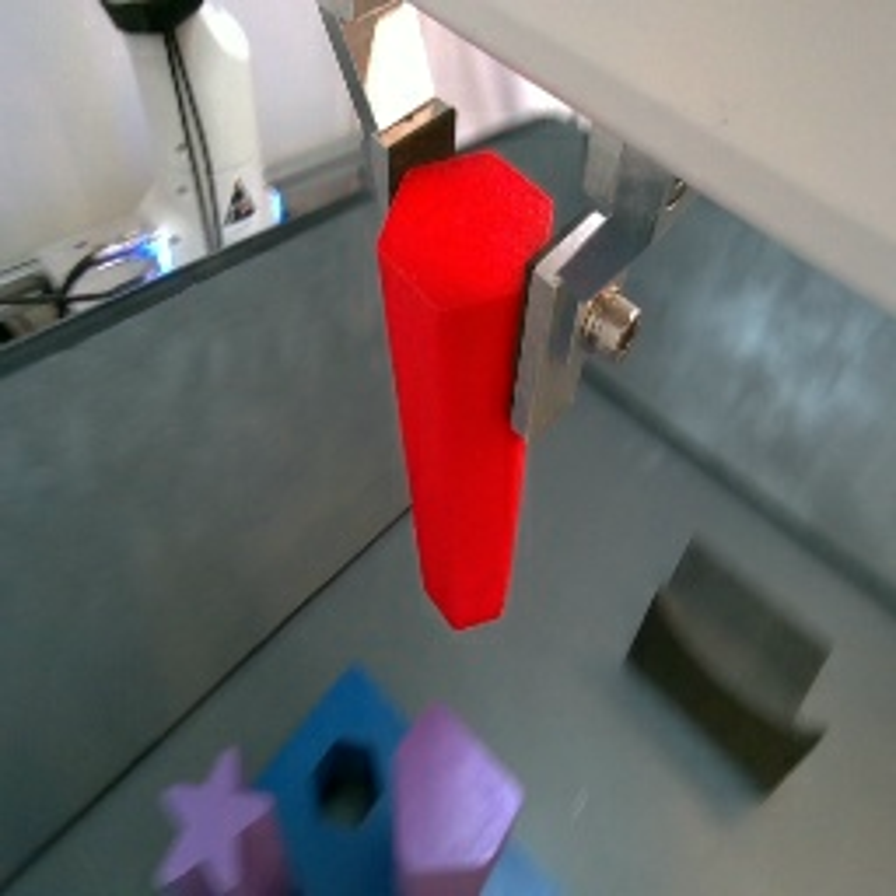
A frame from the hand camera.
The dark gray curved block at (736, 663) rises 6.4 cm from the table.
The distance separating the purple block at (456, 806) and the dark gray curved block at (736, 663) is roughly 32.3 cm.
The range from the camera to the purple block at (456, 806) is 23.3 cm.
